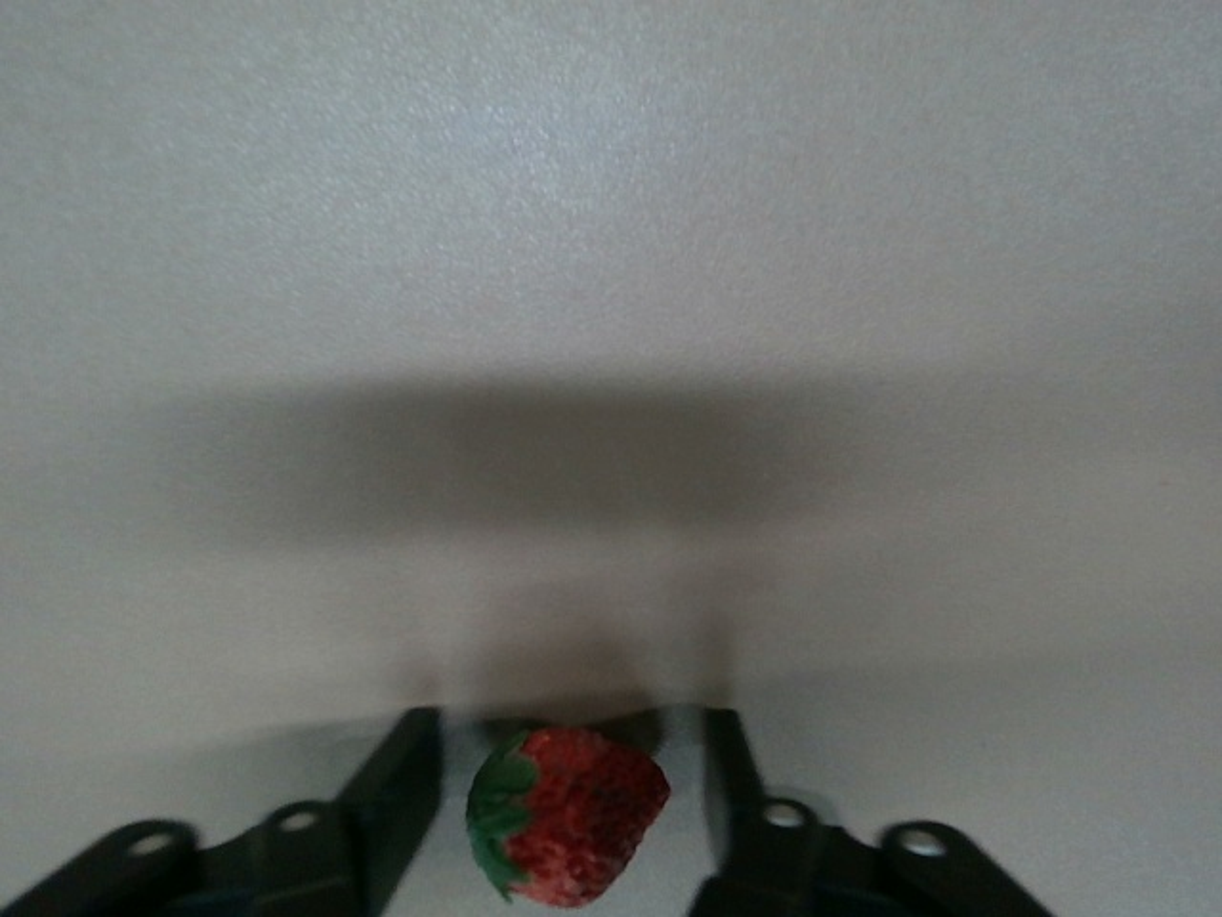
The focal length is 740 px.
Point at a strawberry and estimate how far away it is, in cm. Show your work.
Position in the image: (562, 803)
Edge pixels: (482, 769), (629, 858)
Size in the image = √((629 − 482)² + (858 − 769)²) = 172 px
Physical size ≈ 3.1 cm
Depth = focal length × physical size / size in the image = 740 × 3.1 / 172 = 13.3 cm
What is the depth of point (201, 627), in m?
0.139
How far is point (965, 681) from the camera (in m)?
0.158
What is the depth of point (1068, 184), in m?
0.137
